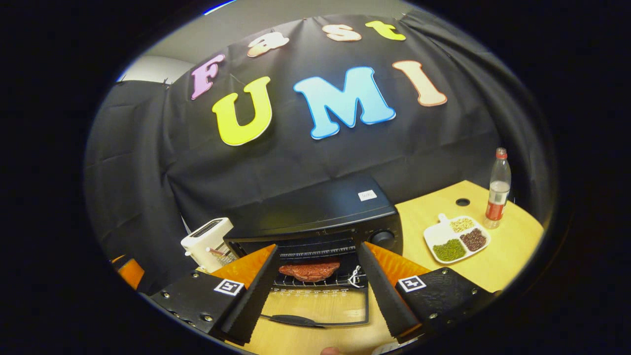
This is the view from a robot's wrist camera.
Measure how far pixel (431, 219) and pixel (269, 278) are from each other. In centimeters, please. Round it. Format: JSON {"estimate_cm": 47}
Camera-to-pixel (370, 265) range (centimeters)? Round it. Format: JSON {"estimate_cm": 10}
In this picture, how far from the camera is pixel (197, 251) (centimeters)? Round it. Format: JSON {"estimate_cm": 34}
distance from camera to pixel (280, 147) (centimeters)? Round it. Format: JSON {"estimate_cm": 60}
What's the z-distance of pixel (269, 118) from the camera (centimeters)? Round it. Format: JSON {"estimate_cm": 57}
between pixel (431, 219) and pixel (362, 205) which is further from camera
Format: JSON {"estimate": "pixel (431, 219)"}
